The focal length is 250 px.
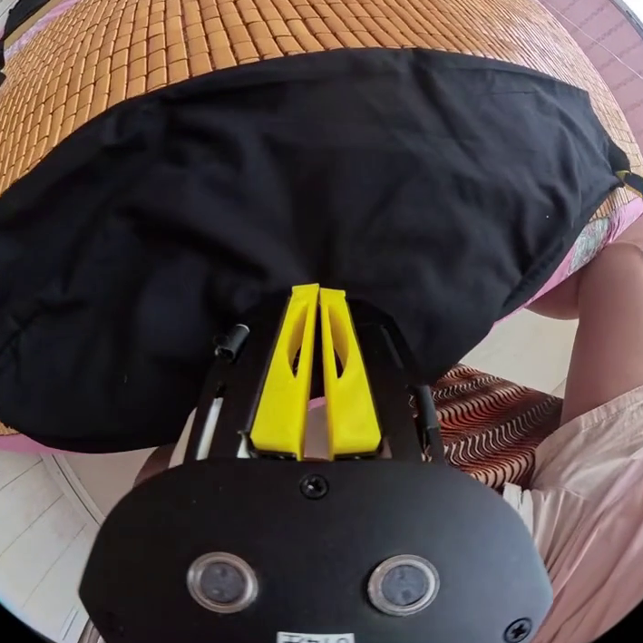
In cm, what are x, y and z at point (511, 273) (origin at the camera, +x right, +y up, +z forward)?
(18.6, 4.1, 20.7)

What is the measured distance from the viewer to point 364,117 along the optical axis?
171 mm

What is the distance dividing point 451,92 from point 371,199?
0.179 meters

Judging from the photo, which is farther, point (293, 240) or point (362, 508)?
point (293, 240)

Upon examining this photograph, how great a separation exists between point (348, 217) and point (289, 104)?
115 mm

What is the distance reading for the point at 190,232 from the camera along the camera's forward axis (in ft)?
0.542

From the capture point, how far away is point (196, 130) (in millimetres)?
156

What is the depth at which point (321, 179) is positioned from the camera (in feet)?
0.569

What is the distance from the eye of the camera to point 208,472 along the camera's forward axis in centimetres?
5.2

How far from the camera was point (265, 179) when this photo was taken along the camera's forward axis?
169 mm

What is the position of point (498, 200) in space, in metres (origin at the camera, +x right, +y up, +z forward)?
(0.174, 0.112, 0.195)

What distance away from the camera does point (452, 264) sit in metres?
0.193

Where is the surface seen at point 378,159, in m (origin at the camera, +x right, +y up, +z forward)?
(0.046, 0.129, 0.175)

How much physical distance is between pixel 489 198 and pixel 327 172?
0.516 feet

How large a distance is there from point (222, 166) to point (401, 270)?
161 mm

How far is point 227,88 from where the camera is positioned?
153mm

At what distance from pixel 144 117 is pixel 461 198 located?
29.7 cm

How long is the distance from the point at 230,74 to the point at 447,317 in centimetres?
28.5

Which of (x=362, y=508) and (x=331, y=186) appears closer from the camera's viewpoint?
(x=362, y=508)

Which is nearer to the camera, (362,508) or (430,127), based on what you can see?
(362,508)

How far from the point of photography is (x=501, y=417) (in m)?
0.376
